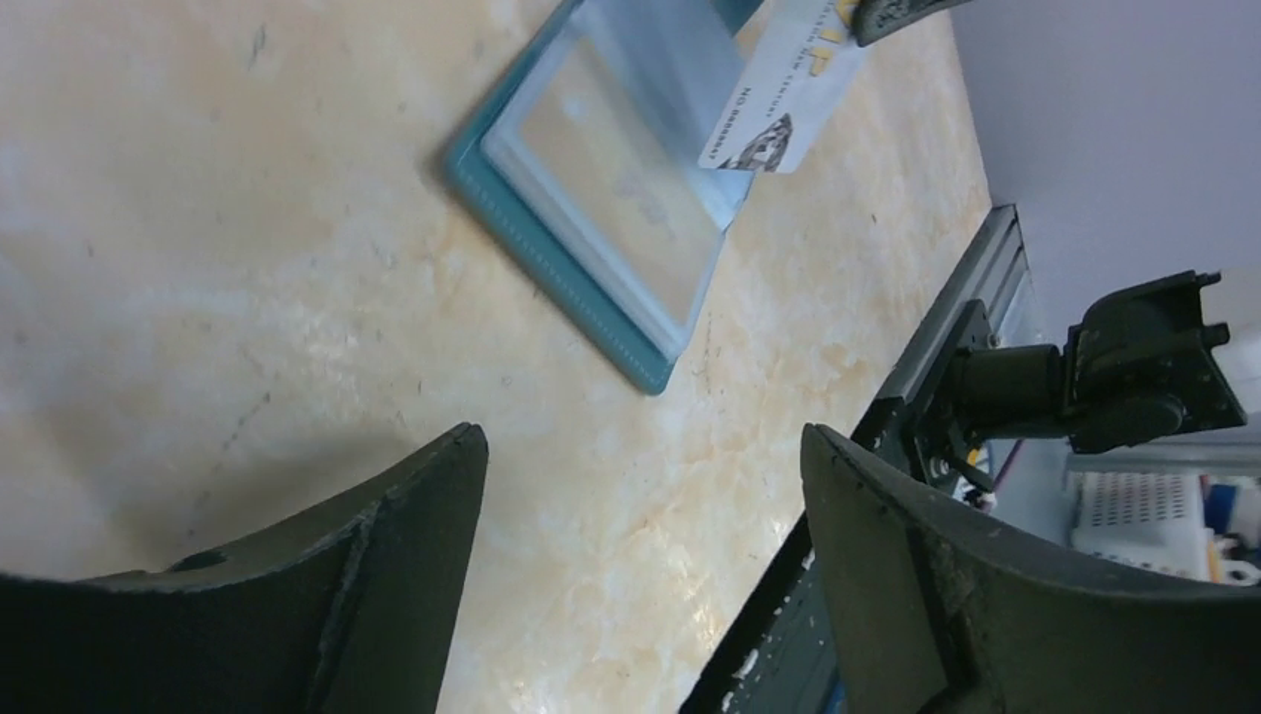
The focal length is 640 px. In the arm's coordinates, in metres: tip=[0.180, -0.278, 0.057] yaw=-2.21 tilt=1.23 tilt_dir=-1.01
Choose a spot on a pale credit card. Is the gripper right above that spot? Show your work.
Pale credit card: at (808, 52)
Spot straight below the gripper: (518, 448)
Error right in the image ~ 0.053 m
Error up in the image ~ 0.120 m
Image right, in the arm's axes = (cos(yaw), sin(yaw)) = (cos(-2.21), sin(-2.21)) = (-0.597, -0.803)
Image up, in the arm's axes = (-sin(yaw), cos(yaw)) = (0.803, -0.597)
Move = error right * image right + error up * image up = 0.053 * (-0.597, -0.803) + 0.120 * (0.803, -0.597) = (0.065, -0.114) m
Goal = tip + move = (0.180, -0.278) + (0.065, -0.114) = (0.245, -0.392) m
Distance to move = sqrt(0.065**2 + (-0.114)**2) = 0.131 m
Lined up (within 0.02 m)? 0.131 >= 0.02, so no
